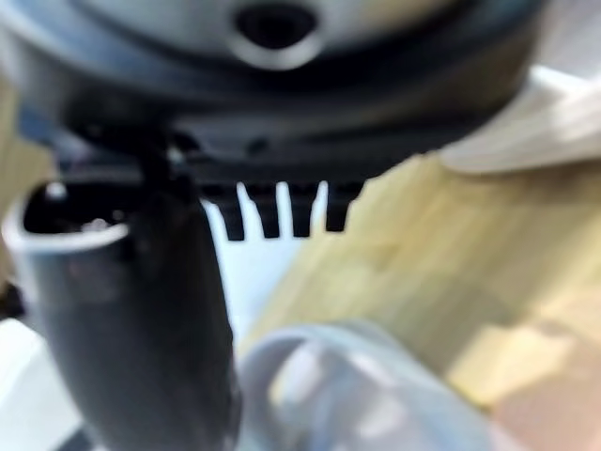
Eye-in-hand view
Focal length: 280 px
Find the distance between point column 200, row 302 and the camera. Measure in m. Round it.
0.07

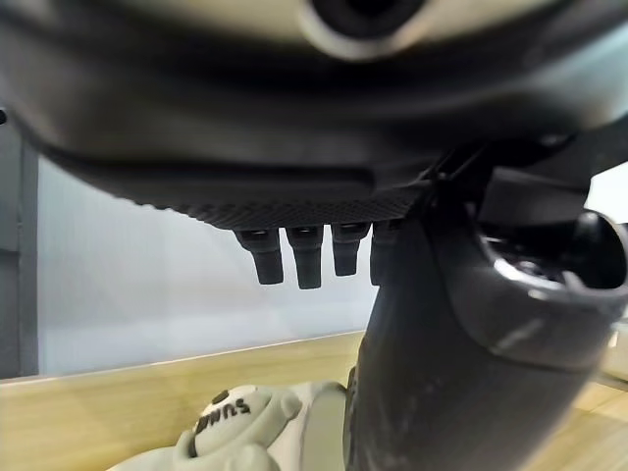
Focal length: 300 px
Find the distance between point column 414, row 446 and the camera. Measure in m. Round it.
0.07

